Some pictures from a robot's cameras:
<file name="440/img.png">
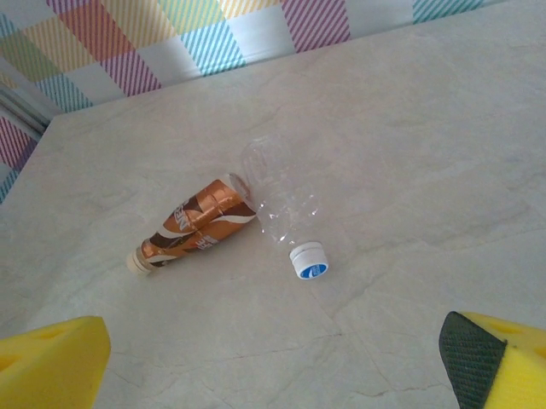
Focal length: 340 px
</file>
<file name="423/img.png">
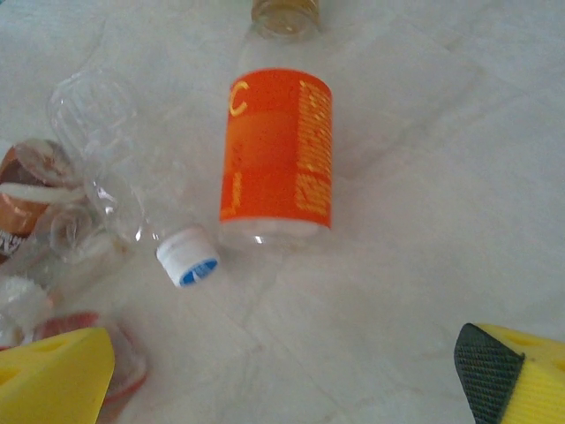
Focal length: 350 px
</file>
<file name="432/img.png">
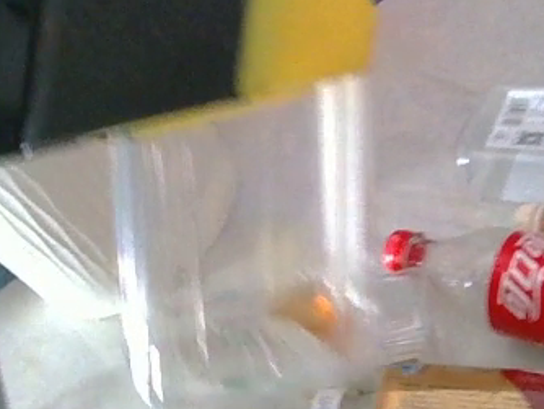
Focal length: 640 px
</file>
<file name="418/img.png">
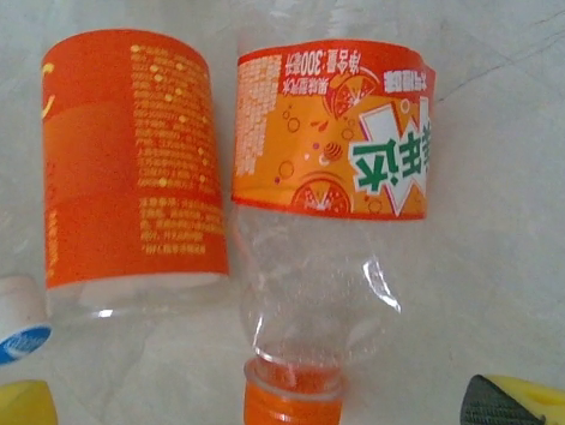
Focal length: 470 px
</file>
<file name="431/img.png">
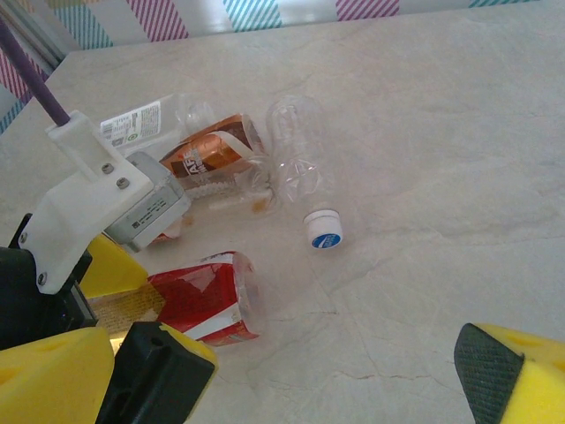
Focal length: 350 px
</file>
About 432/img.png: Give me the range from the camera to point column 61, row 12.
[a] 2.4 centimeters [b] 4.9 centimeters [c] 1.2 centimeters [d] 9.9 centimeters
[d] 9.9 centimeters
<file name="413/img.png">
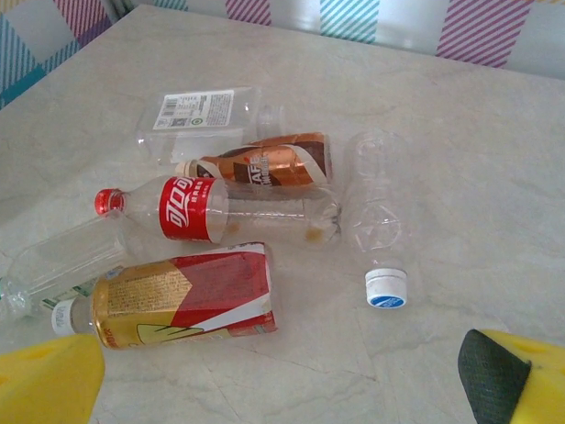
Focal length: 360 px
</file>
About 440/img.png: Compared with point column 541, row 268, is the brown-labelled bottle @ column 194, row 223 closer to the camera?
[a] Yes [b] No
[b] No
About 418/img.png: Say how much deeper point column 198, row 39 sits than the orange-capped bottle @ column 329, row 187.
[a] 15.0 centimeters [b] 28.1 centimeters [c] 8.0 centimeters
[c] 8.0 centimeters
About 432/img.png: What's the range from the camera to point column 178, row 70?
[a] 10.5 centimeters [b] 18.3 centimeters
[a] 10.5 centimeters
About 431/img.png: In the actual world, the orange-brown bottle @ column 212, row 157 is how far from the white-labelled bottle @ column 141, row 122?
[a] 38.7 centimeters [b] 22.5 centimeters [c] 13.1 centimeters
[c] 13.1 centimeters
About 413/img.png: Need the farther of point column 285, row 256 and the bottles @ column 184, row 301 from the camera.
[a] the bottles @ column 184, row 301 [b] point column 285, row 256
[b] point column 285, row 256
